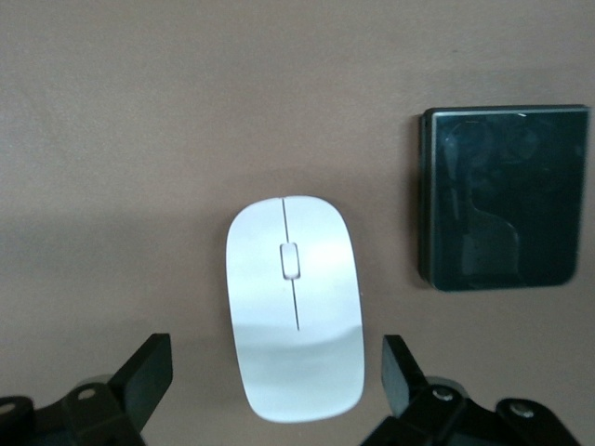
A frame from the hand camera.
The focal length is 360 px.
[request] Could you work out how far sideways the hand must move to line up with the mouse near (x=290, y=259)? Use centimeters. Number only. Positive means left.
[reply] -0.6
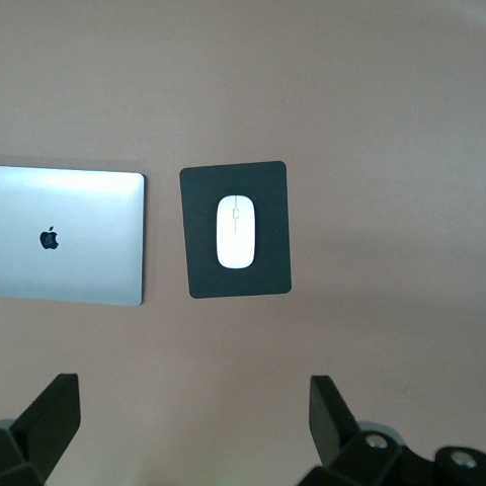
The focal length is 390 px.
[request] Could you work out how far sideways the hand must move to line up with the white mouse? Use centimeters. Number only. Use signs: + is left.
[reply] -3.3
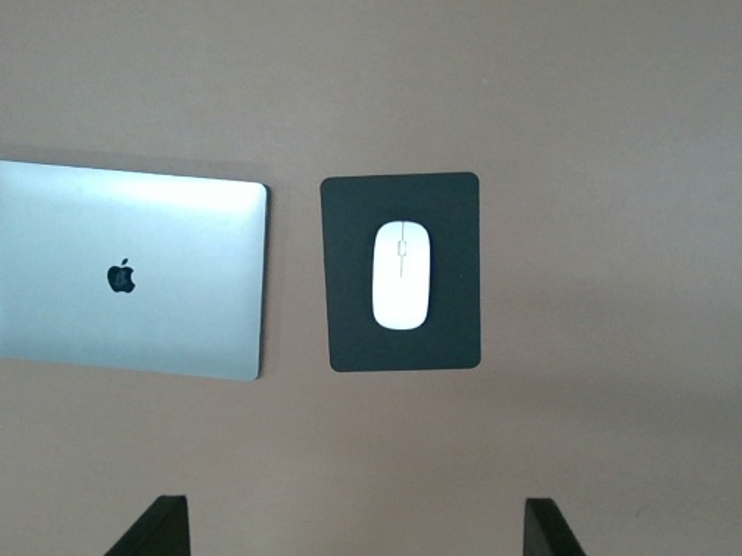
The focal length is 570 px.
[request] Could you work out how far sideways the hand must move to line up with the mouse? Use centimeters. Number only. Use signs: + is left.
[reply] -2.1
